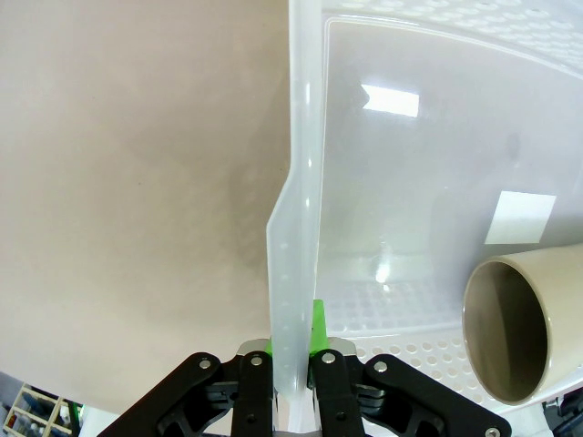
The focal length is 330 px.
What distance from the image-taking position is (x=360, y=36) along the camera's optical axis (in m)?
0.12

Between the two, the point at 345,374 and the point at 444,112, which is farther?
the point at 444,112

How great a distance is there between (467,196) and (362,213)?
6.0 cm

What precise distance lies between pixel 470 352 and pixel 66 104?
0.898 ft

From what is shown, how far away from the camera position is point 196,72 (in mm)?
131

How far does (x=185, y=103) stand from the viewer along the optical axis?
5.43 inches

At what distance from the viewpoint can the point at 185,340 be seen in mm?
222

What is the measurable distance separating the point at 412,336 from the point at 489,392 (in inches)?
2.71

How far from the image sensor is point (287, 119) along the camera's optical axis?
0.14 meters

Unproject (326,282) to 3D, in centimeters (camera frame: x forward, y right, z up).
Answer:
(18.9, 2.1, -3.5)

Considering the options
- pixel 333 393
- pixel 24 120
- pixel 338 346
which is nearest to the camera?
pixel 333 393

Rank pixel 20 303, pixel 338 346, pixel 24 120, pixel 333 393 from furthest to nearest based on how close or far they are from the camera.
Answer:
pixel 20 303 → pixel 24 120 → pixel 338 346 → pixel 333 393

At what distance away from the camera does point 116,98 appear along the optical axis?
13.5 centimetres

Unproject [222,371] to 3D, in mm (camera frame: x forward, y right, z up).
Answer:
(96, -22, -47)

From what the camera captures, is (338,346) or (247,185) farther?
(247,185)

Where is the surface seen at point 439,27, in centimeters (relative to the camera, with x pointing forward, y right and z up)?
(11.5, 6.4, 8.5)

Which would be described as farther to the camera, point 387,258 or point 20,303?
point 20,303

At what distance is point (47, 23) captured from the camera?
0.362 ft

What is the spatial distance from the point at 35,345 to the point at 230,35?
338 mm

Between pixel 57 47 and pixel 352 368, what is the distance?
19.2 centimetres

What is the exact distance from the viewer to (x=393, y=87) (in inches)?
5.20

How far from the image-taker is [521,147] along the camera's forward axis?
0.14 meters

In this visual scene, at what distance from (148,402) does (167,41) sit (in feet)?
0.45
